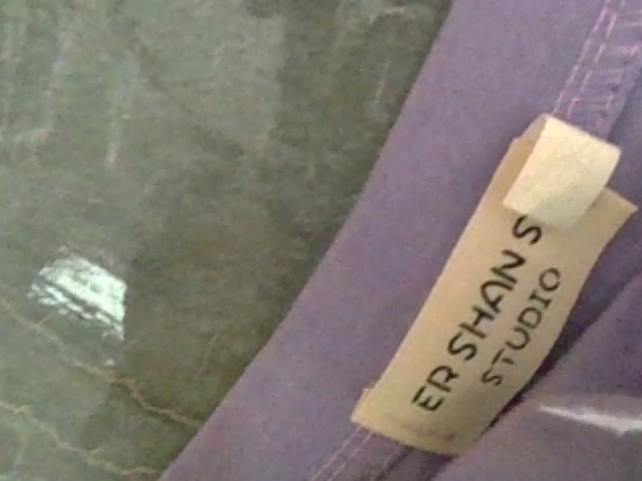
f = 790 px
1. What does the small cream sewn label measure lengthwise?
A) 3.4 in
B) 14.2 in
C) 7.0 in
D) 1.7 in
D) 1.7 in
